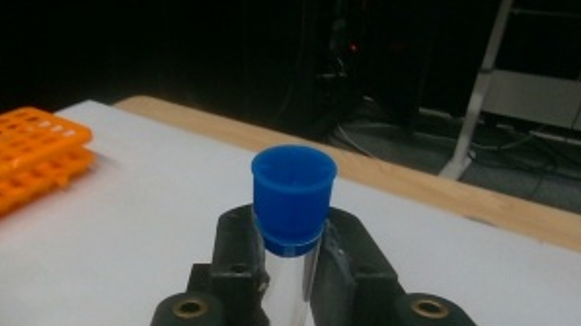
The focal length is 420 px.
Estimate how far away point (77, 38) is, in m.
1.304
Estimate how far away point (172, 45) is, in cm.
161.1
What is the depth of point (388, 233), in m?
0.364
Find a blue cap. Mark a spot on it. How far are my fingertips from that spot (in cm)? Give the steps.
Where the fingertips would meet: at (276, 253), depth ≈ 11.2 cm
Blue cap: at (293, 168), depth ≈ 6.9 cm
Ahead = object depth - fingertip depth = 6.9 - 11.2 = -4.3 cm
Right of the fingertips ≈ -0.1 cm
Down from the fingertips ≈ -1.7 cm
Straight-line distance = √(ahead² + right² + down²) = √((-4.3)² + (-0.1)² + (-1.7)²) = 4.6 cm
